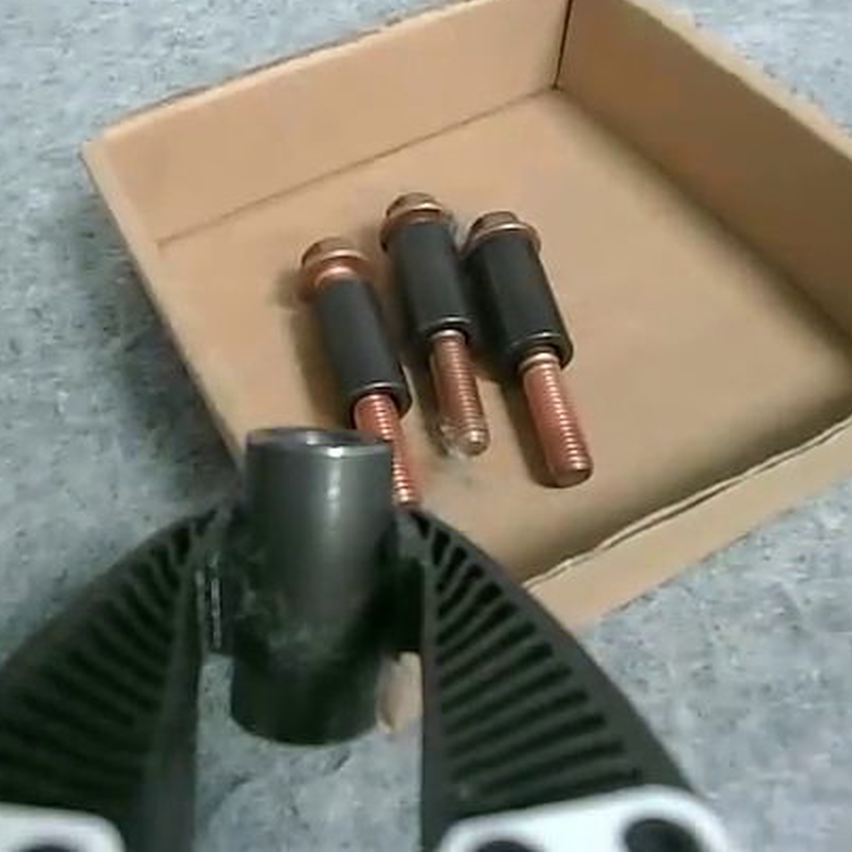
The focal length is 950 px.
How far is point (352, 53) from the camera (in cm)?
26.1
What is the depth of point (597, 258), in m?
0.254
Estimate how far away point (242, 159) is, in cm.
26.4
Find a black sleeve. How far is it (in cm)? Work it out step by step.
Location: (305, 565)
Opposite edges: (292, 743), (315, 429)
Apparent span = √((315 - 292)² + (743 - 429)²) = 315 px
Real span ≈ 3.6 cm
Distance = focal length × real span / apparent span = 950 × 3.6 / 315 = 10.9 cm
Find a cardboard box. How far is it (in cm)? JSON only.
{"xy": [762, 187], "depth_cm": 24.4}
